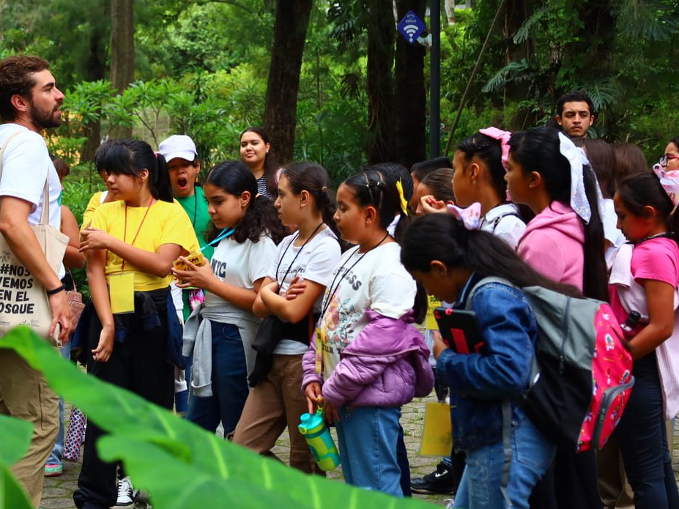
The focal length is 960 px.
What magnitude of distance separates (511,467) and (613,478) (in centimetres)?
224

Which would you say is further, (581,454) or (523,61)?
(523,61)

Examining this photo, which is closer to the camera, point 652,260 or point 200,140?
point 652,260

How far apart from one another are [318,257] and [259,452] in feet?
3.08

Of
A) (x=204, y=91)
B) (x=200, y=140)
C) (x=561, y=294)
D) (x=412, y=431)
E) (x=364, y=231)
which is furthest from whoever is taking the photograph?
(x=204, y=91)

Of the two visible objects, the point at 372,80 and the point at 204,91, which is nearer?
the point at 372,80

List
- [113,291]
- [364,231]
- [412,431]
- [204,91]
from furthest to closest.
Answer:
[204,91] > [412,431] > [113,291] > [364,231]

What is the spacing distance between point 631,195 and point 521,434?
1472mm

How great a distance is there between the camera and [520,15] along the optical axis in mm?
13317

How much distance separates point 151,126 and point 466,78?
5.12 m

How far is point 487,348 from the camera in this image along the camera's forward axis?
3003 millimetres

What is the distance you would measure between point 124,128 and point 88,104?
1.66 m

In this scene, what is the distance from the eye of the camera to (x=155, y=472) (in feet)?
2.95

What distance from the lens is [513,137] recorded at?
3.72 metres

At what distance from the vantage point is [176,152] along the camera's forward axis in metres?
5.49

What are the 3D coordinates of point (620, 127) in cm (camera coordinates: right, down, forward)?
(330, -151, 1169)

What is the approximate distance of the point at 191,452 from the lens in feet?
3.52

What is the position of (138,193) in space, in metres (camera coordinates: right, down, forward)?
(-0.97, -0.29, 4.59)

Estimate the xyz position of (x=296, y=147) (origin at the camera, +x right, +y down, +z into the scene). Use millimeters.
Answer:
(-782, -1928, 17302)

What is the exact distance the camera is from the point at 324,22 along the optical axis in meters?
18.4

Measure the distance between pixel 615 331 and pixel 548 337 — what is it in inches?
12.2

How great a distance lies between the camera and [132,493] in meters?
5.07

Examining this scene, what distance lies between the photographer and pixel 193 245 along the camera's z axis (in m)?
4.66
